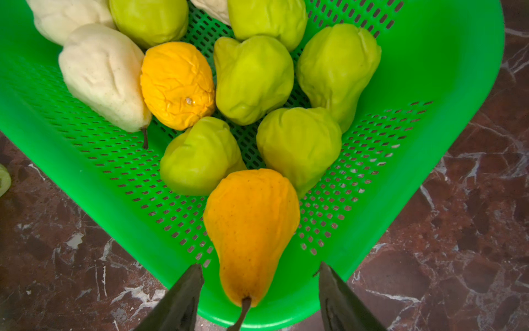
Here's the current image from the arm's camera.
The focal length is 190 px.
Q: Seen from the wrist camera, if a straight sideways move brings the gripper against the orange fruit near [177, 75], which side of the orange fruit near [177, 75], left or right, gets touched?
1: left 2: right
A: 2
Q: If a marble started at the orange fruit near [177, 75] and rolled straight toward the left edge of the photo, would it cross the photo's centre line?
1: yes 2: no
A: 2
